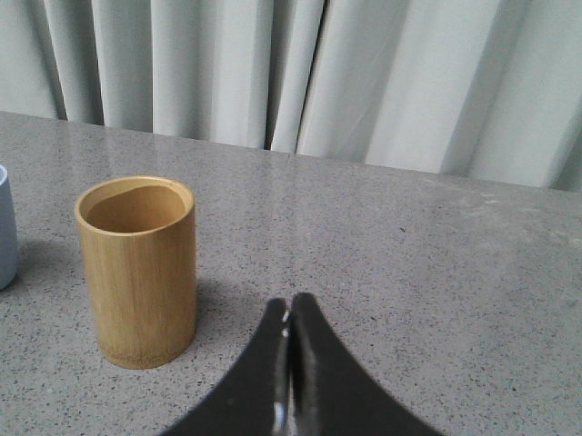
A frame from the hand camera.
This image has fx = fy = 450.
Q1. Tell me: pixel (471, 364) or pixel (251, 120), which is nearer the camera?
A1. pixel (471, 364)

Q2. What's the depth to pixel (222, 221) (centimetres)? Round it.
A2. 54 cm

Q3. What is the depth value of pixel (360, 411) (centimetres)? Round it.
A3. 7 cm

